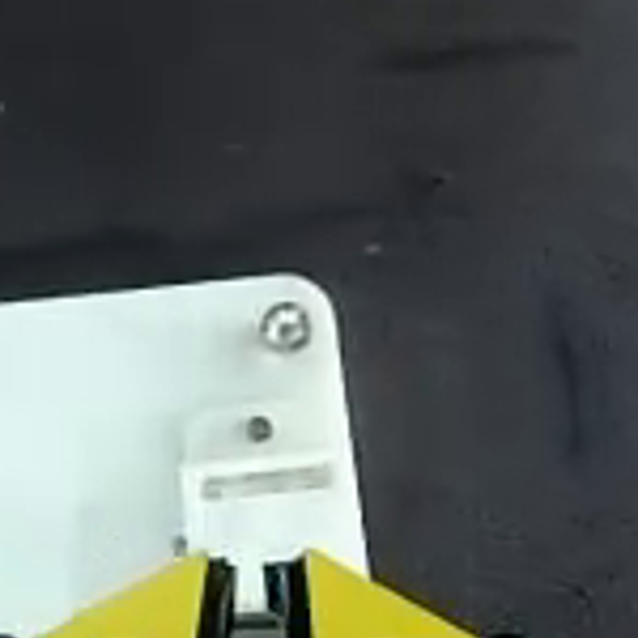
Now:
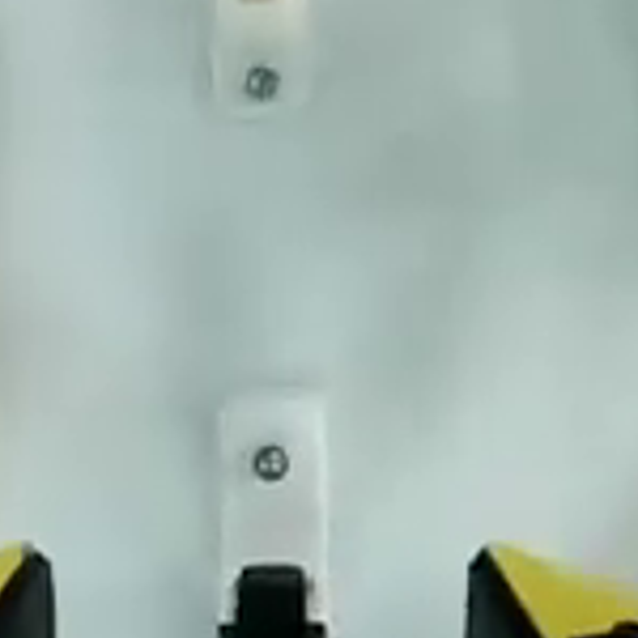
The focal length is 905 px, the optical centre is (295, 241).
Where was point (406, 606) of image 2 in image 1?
out of view
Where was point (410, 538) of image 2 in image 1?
out of view
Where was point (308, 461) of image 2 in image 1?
out of view
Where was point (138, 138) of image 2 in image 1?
out of view
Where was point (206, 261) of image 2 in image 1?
out of view
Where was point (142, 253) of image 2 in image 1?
out of view
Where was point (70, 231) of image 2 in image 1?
out of view
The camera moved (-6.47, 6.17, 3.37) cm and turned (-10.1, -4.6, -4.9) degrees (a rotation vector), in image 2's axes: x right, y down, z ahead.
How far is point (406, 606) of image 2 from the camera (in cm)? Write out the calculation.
In image 1: out of view, so can't triangulate
Depth ≈ 13.0 cm
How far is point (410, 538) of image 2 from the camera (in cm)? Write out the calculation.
In image 1: out of view, so can't triangulate
Depth ≈ 13.1 cm
